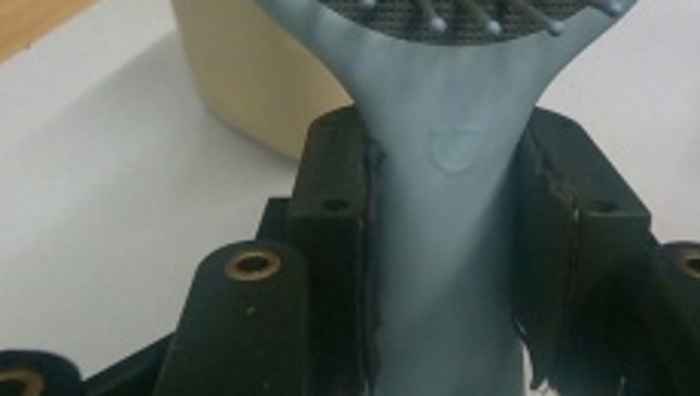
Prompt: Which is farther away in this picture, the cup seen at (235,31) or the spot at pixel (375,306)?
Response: The cup seen at (235,31).

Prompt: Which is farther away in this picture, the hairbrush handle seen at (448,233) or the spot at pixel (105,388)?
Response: The hairbrush handle seen at (448,233).

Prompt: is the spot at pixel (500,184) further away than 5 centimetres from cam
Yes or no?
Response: Yes.

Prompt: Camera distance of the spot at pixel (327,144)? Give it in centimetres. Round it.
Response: 9 centimetres.

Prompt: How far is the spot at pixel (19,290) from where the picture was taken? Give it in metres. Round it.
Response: 0.27 metres.

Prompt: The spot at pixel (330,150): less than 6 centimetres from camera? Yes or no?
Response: No.

